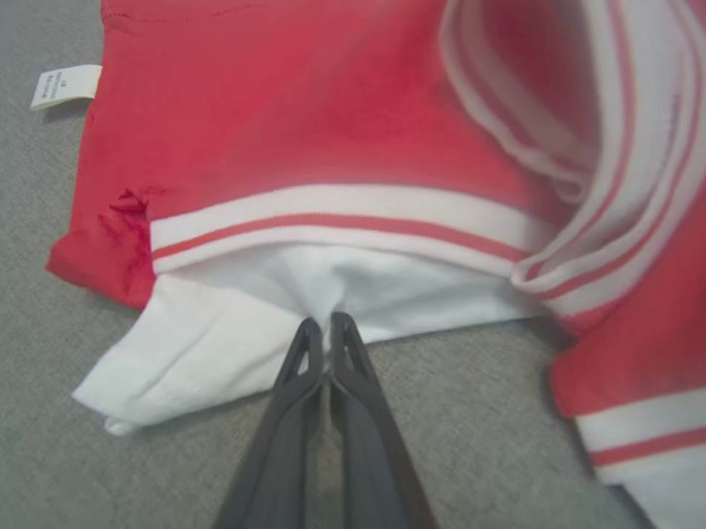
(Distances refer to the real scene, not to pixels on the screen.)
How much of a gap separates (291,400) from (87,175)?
0.135 metres

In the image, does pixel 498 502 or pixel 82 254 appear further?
pixel 82 254

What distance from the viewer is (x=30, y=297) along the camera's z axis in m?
0.124

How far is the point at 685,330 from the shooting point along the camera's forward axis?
0.083 m

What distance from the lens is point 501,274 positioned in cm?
9.7

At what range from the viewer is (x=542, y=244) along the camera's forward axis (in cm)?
9.7

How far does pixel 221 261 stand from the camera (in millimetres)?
100

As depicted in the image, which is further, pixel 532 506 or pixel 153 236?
pixel 153 236

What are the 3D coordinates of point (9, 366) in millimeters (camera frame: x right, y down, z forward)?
(-121, 36, 113)

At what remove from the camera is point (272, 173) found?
0.104 metres

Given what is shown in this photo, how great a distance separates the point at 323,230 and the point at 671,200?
3.09 inches

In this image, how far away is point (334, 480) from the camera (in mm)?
92

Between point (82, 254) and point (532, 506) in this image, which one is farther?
point (82, 254)

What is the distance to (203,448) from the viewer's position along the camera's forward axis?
9.7cm

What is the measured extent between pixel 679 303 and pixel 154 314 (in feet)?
0.433

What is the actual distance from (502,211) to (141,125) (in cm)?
14.9

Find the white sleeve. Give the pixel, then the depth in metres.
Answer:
[218, 330], 0.100 metres

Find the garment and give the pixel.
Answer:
(307, 139)

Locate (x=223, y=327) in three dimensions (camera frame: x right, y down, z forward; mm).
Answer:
(-37, 18, 101)
